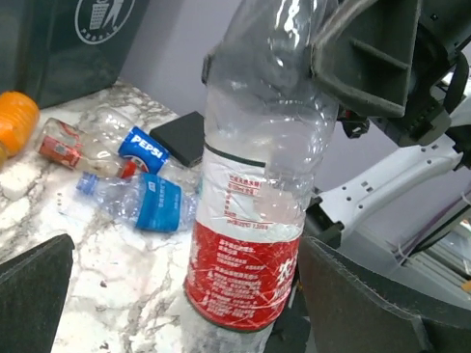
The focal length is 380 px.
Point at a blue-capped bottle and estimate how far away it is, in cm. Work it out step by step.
Location: (146, 200)
Edges: (127, 222), (148, 174)
Span in the image = √((148 - 127)² + (222 - 174)²) = 52 px
True span ≈ 7.9 cm
Distance from the camera = focal length × true span / span in the image = 380 × 7.9 / 52 = 57.7 cm
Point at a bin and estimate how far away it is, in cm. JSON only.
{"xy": [42, 29], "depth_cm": 51.7}
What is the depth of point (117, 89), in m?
0.80
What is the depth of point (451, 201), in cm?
72.9
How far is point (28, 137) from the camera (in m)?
0.56
